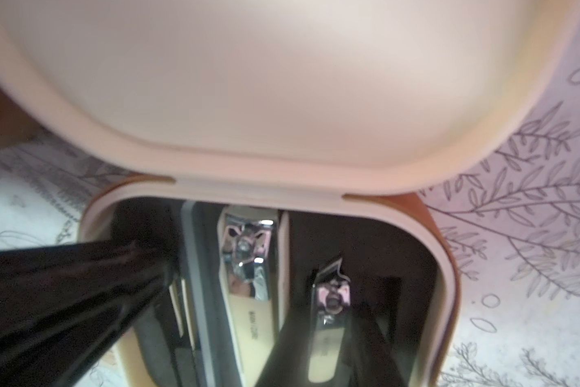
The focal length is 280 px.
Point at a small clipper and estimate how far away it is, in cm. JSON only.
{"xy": [330, 297], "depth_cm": 8.6}
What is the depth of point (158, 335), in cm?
9.8
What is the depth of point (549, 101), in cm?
7.3
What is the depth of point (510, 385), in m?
0.114
